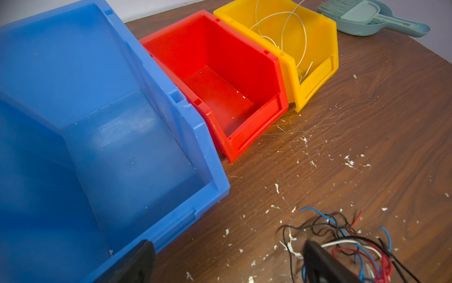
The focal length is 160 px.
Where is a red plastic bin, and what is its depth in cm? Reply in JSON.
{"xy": [226, 75], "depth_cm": 27.8}
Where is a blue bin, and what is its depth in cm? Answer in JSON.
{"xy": [112, 173], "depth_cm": 21.1}
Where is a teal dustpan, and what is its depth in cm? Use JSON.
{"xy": [371, 17], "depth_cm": 35.9}
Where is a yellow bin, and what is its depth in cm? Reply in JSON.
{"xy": [237, 14], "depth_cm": 26.3}
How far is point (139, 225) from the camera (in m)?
0.187
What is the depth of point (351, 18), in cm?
36.2
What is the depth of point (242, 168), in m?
0.222
